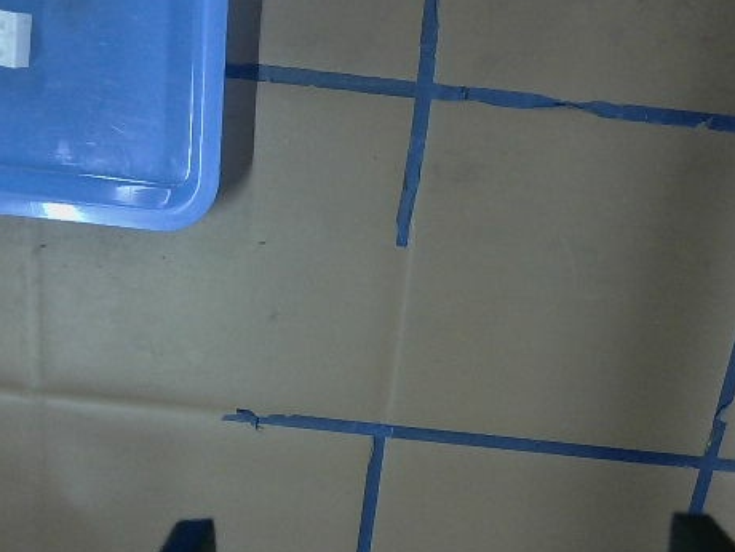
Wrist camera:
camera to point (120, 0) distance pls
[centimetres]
about 44.7 centimetres
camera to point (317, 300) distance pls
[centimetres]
about 50.2 centimetres
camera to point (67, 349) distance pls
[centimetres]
about 52.1 centimetres
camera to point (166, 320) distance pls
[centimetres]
about 51.1 centimetres
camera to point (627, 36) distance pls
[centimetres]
about 44.1 centimetres
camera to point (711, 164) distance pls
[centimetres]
about 46.3 centimetres
